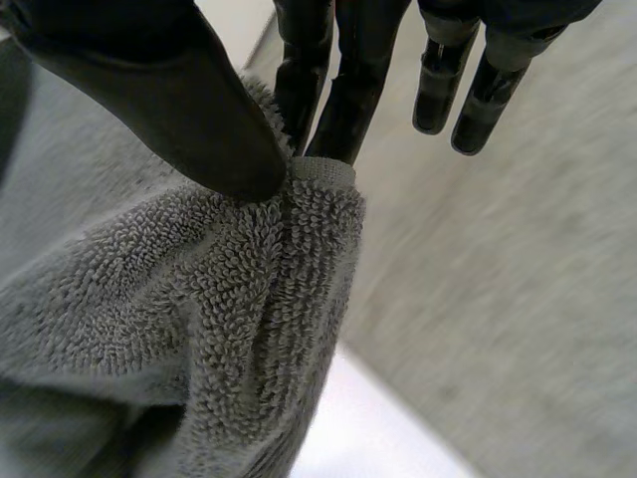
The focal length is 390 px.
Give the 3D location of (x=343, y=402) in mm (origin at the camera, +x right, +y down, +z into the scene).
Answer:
(43, 251, 589)

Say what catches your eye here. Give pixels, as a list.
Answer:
- towel [199,299]

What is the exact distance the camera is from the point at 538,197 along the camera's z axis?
1.947ft

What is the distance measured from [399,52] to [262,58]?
37.6cm

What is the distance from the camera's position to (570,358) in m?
0.55

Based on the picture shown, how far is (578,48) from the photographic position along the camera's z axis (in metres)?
0.58

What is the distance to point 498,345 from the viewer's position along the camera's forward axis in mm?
603

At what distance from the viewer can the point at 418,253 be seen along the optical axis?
68.5 centimetres

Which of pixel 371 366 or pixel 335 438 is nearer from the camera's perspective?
pixel 335 438

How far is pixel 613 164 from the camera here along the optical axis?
1.796 feet

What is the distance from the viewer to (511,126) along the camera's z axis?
624mm

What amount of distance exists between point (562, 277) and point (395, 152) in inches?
13.42

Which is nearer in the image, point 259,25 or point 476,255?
point 476,255

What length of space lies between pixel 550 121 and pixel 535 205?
13.0 centimetres

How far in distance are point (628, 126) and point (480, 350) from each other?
38.4cm

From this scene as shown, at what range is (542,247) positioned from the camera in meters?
0.58

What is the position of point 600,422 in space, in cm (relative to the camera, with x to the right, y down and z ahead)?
(38.7, 25.4, 52.7)
